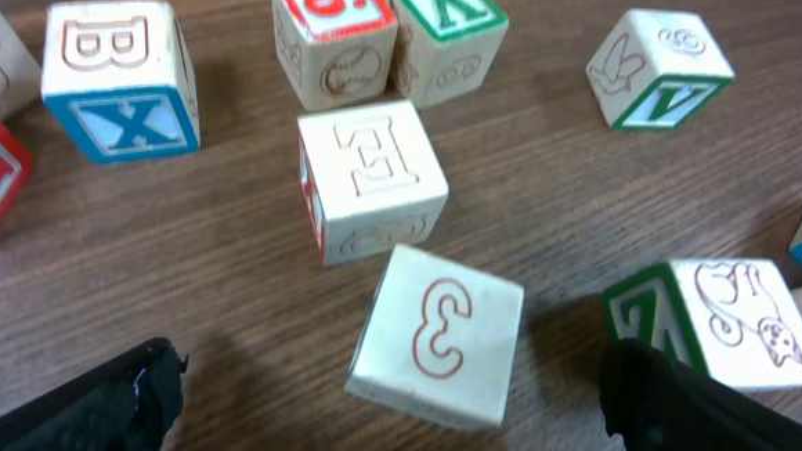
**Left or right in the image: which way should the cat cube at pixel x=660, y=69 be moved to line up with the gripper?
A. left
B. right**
A.

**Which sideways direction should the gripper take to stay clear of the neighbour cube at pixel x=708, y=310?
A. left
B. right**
A.

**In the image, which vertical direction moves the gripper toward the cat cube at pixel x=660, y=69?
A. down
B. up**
B.

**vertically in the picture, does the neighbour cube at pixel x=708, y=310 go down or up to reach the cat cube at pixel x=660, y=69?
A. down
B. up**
B.

